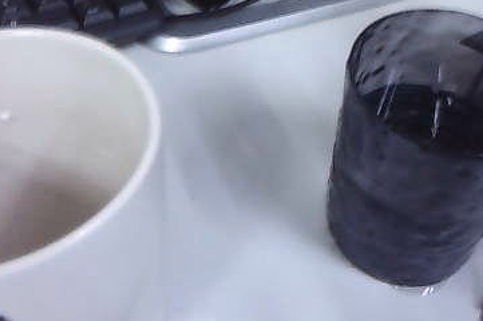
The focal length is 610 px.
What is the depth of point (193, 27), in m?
0.36
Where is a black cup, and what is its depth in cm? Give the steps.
Position in the image: (448, 109)
Endpoints: (420, 285), (461, 14)
Span in the image = √((461 - 420)² + (285 - 14)²) = 274 px
Actual span ≈ 11.8 cm
Distance = focal length · actual span / span in the image = 610 · 11.8 / 274 = 26.3 cm
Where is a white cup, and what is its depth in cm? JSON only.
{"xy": [12, 142], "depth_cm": 20.8}
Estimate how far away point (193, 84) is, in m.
0.34
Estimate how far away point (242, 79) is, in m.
0.35
